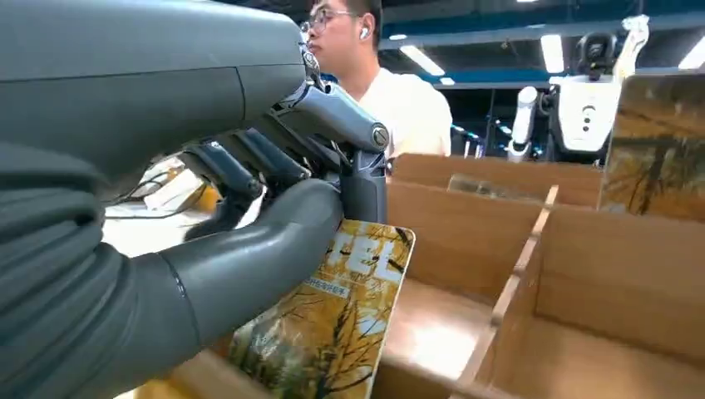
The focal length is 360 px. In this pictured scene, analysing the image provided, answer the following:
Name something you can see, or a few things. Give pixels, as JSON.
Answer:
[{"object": "card", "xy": [332, 316]}]

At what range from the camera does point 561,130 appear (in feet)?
5.899

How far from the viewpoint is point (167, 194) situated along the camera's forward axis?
0.630 m

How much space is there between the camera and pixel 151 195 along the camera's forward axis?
24.92 inches

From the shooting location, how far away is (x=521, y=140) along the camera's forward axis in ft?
6.329
